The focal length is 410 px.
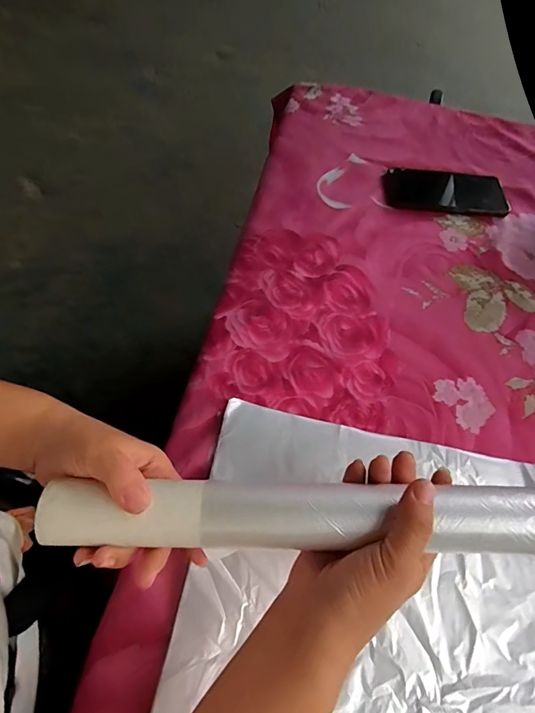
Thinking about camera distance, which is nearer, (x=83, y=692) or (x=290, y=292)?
(x=83, y=692)

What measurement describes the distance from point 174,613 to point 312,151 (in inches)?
23.04

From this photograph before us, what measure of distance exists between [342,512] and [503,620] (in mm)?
200

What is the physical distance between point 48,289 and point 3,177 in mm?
424

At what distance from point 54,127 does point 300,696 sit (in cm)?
171.3

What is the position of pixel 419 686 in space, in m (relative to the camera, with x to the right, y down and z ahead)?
(0.113, 0.246, 0.307)

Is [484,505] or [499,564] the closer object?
[484,505]

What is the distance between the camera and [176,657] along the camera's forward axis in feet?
0.993

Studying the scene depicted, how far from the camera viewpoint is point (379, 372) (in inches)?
17.11

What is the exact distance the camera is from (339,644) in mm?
215

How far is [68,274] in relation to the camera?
121.7 cm

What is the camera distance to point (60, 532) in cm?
23.4

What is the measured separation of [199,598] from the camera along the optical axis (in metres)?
0.321

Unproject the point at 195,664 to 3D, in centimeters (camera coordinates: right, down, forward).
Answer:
(-5.3, 22.6, 30.1)

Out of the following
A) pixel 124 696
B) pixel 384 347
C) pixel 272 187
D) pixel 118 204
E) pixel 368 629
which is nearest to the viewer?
pixel 368 629

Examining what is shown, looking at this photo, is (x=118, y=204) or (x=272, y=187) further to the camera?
(x=118, y=204)

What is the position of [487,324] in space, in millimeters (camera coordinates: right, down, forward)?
(252, -37, 472)

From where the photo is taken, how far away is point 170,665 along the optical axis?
0.299m

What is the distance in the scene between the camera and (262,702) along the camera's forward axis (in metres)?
0.210

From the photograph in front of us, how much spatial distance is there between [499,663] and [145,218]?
4.640 feet

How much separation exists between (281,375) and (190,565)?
19.0cm

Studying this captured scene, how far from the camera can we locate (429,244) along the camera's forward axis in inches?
20.54

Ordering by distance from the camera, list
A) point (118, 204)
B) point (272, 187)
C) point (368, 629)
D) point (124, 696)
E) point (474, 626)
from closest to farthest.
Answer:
point (368, 629) → point (124, 696) → point (474, 626) → point (272, 187) → point (118, 204)
